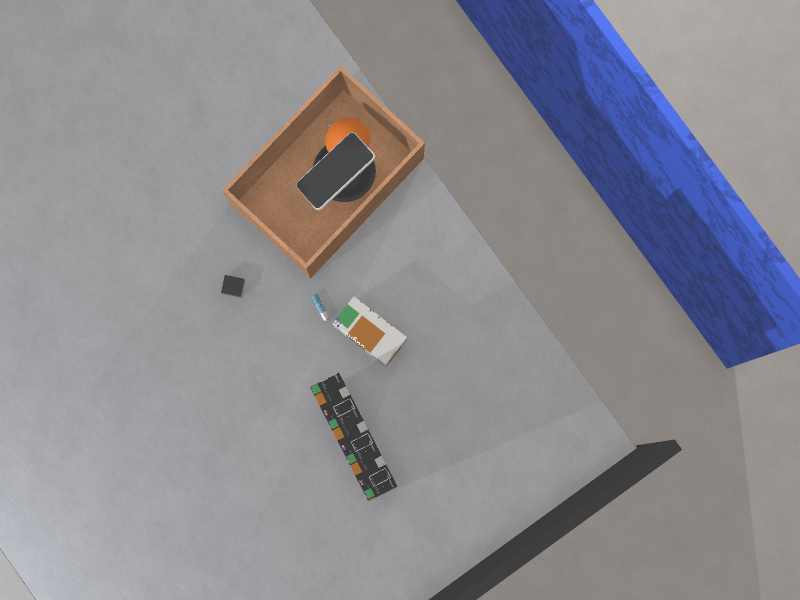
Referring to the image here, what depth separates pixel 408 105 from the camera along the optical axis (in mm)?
4437

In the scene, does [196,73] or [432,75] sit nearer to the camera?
[196,73]

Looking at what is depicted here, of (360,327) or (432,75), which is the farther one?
(432,75)

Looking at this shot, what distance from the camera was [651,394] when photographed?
4.380m

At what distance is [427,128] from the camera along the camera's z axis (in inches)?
174.52

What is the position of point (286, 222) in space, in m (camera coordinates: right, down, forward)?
(-0.206, -0.140, 3.613)

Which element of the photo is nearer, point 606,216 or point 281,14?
point 281,14

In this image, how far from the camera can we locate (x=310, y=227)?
3.612 meters

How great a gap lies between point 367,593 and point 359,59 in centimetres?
138.4

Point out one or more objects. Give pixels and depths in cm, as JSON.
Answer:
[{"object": "box", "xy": [369, 331], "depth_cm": 352.0}]

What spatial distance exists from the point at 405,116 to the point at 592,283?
55.6 cm

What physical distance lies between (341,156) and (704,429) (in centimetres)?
128.3

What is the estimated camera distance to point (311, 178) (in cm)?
350.5

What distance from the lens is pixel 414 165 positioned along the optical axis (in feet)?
11.774

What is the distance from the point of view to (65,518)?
11.705ft

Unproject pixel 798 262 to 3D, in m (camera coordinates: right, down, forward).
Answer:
(0.880, -0.083, 4.406)

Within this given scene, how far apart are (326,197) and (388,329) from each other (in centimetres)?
25.7

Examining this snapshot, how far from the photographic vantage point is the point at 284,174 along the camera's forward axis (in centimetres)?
362.1
